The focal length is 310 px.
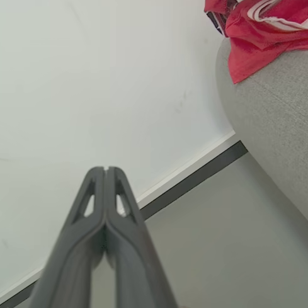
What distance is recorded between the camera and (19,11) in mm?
480

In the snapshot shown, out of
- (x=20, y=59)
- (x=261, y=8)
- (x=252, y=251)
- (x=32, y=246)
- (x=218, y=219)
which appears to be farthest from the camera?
(x=32, y=246)

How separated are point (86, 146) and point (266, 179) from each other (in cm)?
38.6

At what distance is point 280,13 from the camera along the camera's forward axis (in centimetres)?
28.8

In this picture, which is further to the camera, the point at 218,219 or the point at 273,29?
the point at 218,219

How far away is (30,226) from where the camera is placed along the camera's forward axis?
2.410 ft

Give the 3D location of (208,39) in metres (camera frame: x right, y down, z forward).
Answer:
(0.096, -0.212, 0.587)

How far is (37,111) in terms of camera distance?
58.0 cm

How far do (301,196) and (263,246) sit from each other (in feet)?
0.947

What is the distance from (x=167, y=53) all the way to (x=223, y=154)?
0.278 metres

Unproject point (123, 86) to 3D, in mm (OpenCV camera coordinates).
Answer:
(-63, -132, 595)

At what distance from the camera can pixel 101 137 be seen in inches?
25.32

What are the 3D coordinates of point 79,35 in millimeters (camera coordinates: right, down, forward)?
(-134, -209, 525)

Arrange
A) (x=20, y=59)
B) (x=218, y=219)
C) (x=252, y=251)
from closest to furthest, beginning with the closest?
(x=20, y=59) → (x=252, y=251) → (x=218, y=219)

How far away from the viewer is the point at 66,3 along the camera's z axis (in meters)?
0.493

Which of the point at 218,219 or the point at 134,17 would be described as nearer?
the point at 134,17

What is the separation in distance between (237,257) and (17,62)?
54.7 cm

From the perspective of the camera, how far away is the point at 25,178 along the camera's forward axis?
656 mm

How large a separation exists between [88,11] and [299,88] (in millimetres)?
372

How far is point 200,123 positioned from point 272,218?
0.775 feet

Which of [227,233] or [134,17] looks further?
[227,233]

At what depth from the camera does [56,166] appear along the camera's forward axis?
658 mm

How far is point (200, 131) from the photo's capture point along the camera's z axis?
0.694 m
